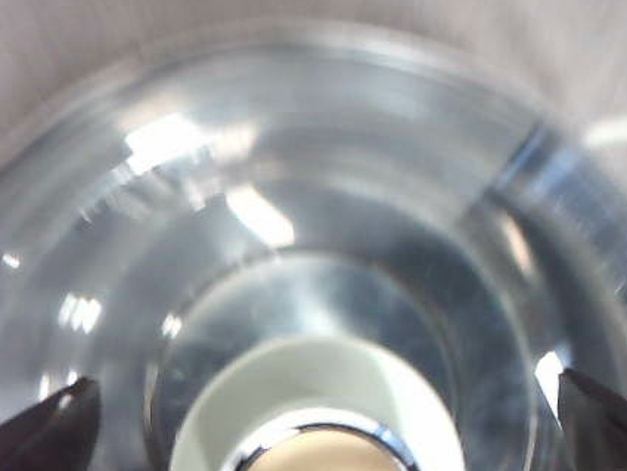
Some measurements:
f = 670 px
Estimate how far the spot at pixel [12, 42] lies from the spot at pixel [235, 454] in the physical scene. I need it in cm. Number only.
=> 27.7
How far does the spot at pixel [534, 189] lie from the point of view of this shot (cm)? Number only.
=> 20.8
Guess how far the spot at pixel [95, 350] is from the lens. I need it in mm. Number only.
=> 258
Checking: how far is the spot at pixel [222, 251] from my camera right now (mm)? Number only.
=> 285
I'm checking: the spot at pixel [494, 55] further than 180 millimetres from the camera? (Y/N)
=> Y
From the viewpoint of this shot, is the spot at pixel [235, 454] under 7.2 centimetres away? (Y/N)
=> N
